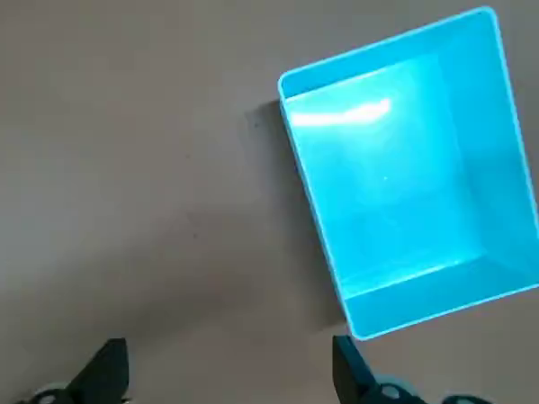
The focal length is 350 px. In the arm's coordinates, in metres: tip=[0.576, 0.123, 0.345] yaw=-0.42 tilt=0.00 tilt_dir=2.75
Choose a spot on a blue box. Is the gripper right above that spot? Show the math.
Blue box: pixel (408, 171)
Going straight down, the gripper lands at: (248, 228)
Offset right in the image ~ 0.225 m
Offset up in the image ~ 0.077 m
Image right, in the arm's axes = (cos(yaw), sin(yaw)) = (cos(-0.42), sin(-0.42)) = (0.913, -0.408)
Image up, in the arm's axes = (-sin(yaw), cos(yaw)) = (0.408, 0.913)
Move = offset right * image right + offset up * image up = 0.225 * (0.913, -0.408) + 0.077 * (0.408, 0.913) = (0.237, -0.021) m
Target = tip + move = (0.576, 0.123) + (0.237, -0.021) = (0.813, 0.102) m
Length of the move = sqrt(0.237**2 + (-0.021)**2) = 0.238 m
Lined up (within 0.02 m)? 0.238 >= 0.02, so no
